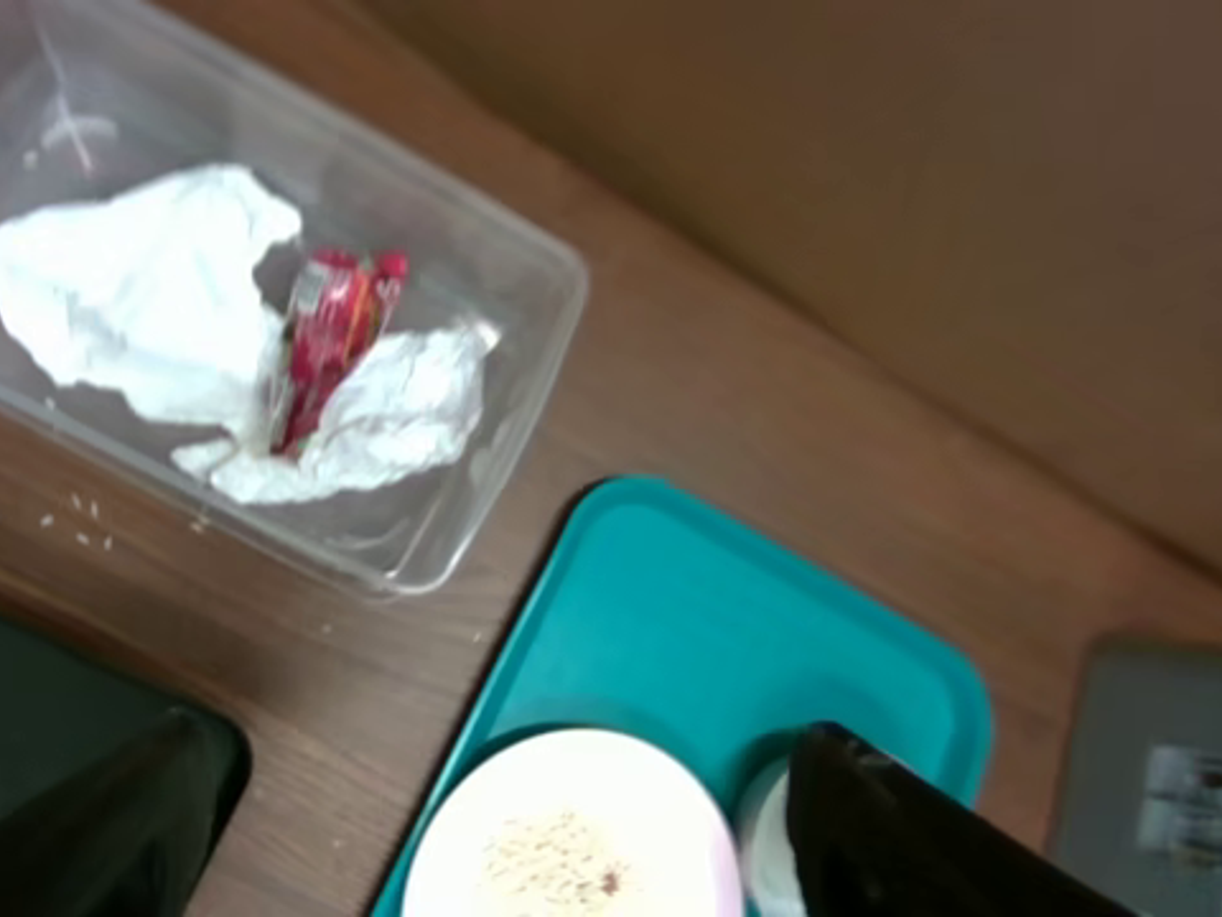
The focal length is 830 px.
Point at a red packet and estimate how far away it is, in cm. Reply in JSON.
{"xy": [344, 291], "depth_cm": 45.3}
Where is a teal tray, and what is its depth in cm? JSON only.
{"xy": [696, 645], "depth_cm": 49.3}
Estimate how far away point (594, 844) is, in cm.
44.8
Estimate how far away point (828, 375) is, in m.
0.553
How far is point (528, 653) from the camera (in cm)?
46.8
